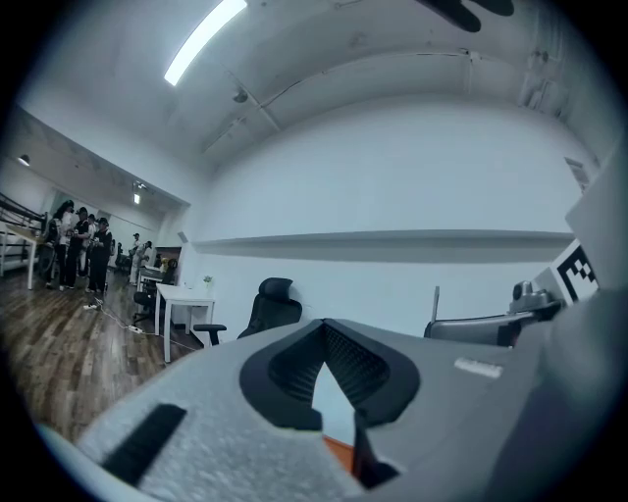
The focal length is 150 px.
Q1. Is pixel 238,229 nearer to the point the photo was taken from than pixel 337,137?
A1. No

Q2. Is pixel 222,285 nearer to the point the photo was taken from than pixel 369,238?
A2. No

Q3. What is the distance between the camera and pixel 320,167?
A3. 1.141 metres

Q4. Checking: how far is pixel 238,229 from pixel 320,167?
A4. 0.982 metres

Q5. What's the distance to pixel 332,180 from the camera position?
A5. 1.048 metres

